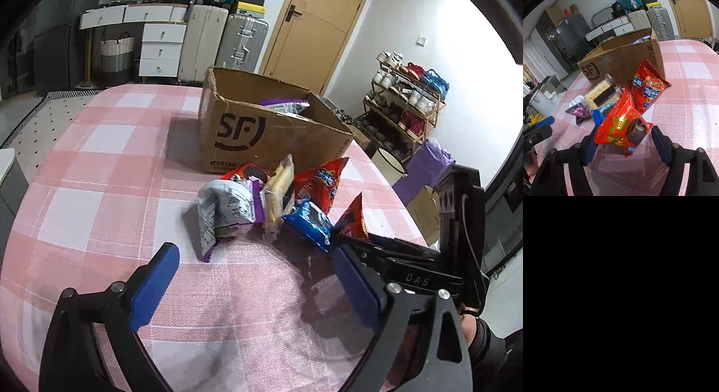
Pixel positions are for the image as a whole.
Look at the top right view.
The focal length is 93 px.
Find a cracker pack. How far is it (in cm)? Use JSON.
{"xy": [600, 93], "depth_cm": 19.6}
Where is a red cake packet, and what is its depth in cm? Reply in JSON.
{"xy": [622, 129], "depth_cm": 10.6}
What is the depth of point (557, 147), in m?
0.233
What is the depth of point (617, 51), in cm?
17.2
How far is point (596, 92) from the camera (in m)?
0.194
